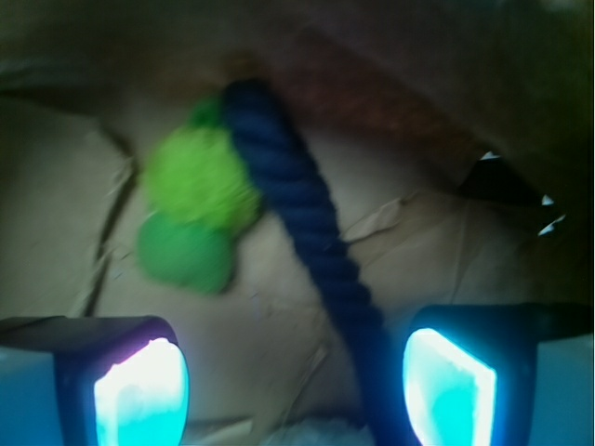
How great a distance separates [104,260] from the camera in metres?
0.13

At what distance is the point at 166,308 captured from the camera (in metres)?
0.13

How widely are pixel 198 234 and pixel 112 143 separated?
0.224ft

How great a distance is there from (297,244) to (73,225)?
107 mm

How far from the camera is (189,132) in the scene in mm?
102

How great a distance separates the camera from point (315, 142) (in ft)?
0.40

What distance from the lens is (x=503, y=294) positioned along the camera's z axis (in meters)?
0.12

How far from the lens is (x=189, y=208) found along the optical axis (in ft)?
0.33

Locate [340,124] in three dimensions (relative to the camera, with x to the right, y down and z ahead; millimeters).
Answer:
(22, -39, 117)

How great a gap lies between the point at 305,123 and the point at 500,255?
9.2 cm

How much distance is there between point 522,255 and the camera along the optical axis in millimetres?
113

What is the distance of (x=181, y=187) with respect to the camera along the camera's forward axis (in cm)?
10.0

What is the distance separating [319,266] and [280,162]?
0.118ft

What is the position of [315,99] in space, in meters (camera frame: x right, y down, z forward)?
(0.012, -0.047, 0.111)

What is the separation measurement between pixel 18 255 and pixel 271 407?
136 millimetres

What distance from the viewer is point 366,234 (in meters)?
0.12

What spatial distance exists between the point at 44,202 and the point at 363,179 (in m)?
0.14

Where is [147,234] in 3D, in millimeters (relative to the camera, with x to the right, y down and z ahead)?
(-47, 3, 106)
